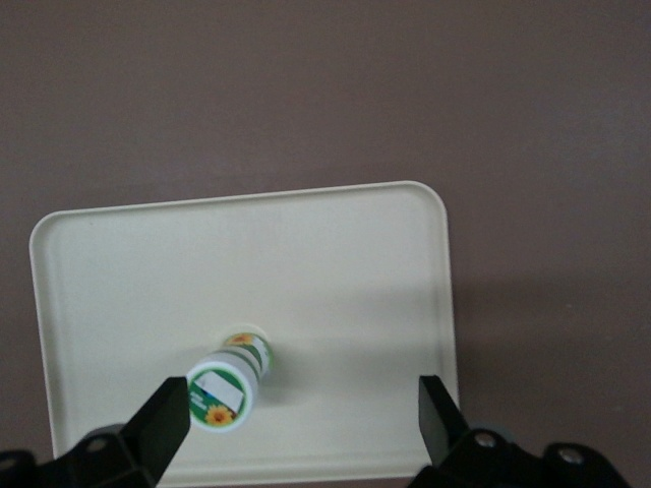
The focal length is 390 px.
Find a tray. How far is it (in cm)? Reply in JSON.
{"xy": [338, 271], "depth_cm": 36.3}
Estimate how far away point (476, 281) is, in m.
0.358
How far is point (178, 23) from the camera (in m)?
0.361
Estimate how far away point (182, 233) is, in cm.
36.9
